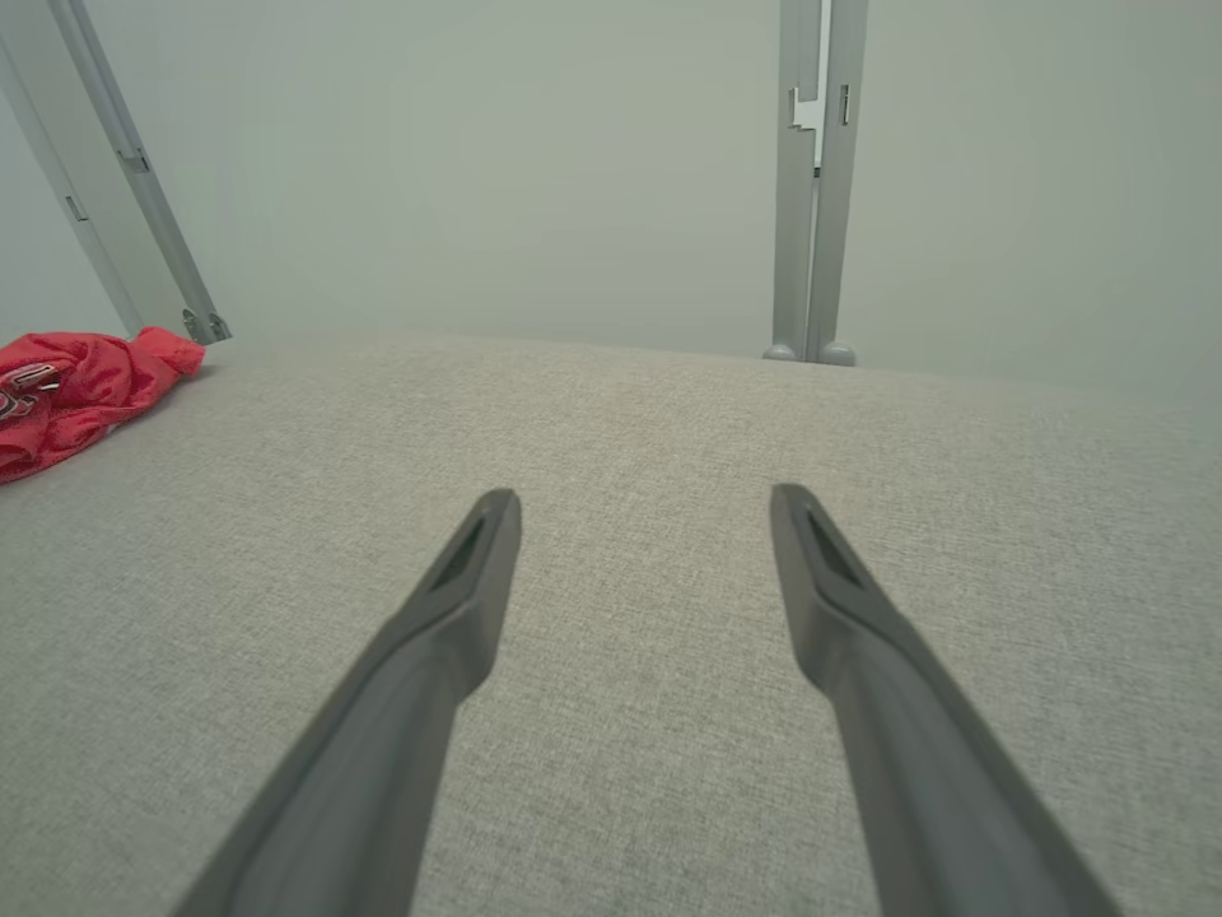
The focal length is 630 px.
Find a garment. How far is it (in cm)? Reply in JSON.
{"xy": [19, 409], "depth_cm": 39.1}
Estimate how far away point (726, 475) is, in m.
0.303
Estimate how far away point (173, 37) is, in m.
0.814
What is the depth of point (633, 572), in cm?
25.5
